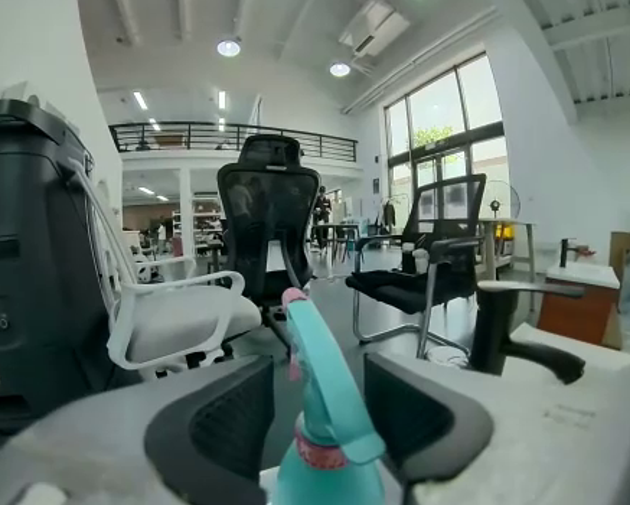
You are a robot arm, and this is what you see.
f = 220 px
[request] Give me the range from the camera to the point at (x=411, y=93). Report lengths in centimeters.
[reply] 437.3
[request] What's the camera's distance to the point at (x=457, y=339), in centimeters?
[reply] 121.7
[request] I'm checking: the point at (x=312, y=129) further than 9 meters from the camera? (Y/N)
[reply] N.
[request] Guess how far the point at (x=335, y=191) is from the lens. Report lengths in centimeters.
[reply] 626.8
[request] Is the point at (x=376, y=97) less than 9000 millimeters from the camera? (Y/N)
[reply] Y.
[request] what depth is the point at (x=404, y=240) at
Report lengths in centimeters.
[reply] 125.5
